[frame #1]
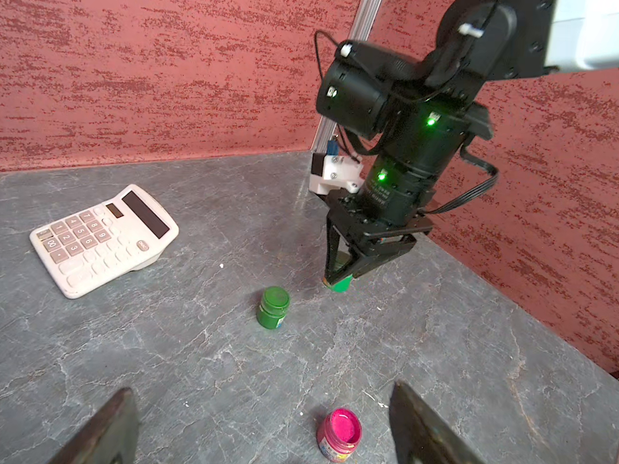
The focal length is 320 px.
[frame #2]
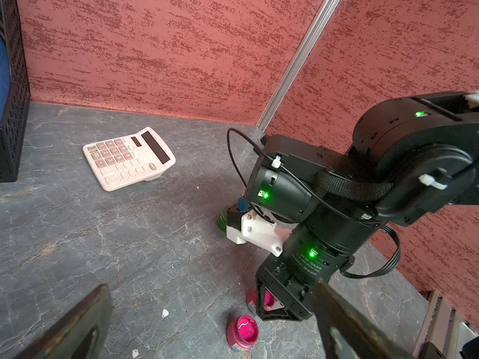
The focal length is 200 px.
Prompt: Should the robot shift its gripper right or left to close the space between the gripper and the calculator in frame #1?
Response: Left.

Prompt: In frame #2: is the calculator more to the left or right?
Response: Left.

